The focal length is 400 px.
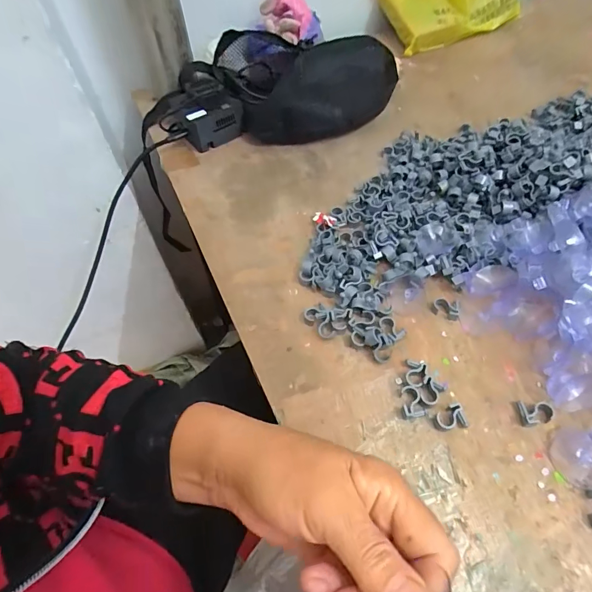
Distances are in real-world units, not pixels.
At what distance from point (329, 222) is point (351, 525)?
32.3 centimetres

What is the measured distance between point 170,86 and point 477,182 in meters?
0.461

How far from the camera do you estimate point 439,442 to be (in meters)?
0.312

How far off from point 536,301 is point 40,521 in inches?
16.75

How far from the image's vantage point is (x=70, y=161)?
59.5 centimetres

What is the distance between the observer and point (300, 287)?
1.313 ft

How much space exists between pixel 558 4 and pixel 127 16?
0.804 metres

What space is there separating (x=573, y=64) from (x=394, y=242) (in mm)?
540

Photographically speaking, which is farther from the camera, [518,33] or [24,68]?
[518,33]

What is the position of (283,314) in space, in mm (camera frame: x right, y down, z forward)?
(-12, 18, 382)

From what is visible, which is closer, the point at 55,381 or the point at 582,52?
the point at 55,381

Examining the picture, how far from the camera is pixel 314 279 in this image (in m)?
0.397

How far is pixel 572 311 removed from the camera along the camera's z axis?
0.340 meters

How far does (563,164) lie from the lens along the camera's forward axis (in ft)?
1.359

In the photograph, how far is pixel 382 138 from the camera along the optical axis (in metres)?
0.535

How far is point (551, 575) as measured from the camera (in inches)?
10.27

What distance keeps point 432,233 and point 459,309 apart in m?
0.086

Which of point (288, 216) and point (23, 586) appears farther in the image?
point (288, 216)

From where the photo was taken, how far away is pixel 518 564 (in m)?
0.264

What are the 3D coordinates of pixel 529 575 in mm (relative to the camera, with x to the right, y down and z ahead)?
(154, 185, 261)

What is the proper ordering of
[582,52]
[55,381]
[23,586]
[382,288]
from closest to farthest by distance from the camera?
[23,586], [55,381], [382,288], [582,52]

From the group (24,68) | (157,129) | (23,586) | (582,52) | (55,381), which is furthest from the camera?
(582,52)

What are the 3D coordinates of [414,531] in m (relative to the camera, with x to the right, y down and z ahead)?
(0.052, 0.103, 0.174)
